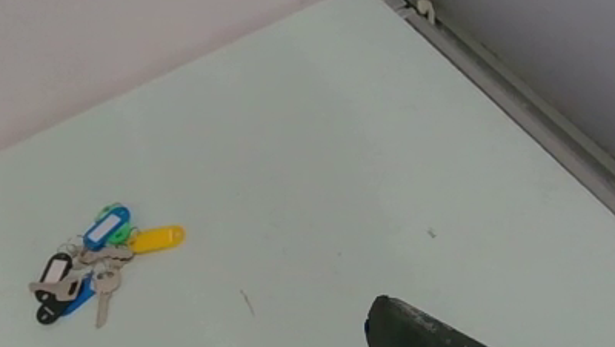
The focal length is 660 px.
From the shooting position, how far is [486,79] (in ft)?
2.007

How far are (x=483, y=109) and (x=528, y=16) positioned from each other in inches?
3.61

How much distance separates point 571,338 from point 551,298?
0.097ft

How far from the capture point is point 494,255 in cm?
47.2

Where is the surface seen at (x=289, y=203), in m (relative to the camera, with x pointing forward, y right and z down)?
(0.538, -0.016, 0.024)

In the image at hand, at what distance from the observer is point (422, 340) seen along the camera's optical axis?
0.406 ft

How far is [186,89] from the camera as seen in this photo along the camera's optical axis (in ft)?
2.183

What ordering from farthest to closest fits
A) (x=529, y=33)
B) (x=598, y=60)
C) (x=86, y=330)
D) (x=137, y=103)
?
(x=137, y=103), (x=529, y=33), (x=598, y=60), (x=86, y=330)

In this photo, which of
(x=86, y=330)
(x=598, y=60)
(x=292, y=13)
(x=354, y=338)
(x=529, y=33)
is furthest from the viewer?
(x=292, y=13)

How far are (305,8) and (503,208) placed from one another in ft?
1.090

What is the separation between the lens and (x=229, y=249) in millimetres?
517

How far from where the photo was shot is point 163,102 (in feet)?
2.167

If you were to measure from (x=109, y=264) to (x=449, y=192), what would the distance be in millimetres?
270

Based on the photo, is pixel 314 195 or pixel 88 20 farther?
pixel 88 20

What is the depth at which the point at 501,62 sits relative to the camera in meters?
0.652

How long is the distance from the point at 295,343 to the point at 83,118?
36.0 cm

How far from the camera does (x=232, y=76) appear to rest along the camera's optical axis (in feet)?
2.185

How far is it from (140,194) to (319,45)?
0.755ft

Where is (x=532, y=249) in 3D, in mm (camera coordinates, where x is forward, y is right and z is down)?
(469, 145, 52)

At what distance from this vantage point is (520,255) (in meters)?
0.468

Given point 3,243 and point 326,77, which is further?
point 326,77

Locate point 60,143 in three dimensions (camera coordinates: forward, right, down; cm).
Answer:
(64.9, -25.2, -3.2)

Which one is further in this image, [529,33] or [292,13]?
[292,13]
